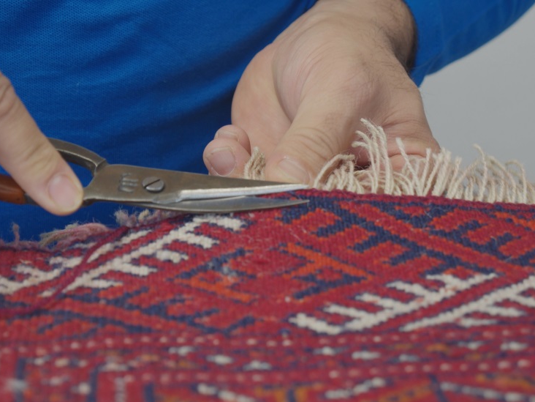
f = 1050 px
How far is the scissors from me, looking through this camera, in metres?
about 0.452m
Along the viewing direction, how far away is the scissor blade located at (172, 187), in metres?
about 0.459m
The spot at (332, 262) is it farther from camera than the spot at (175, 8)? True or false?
false
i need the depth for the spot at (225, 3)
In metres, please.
about 0.601m
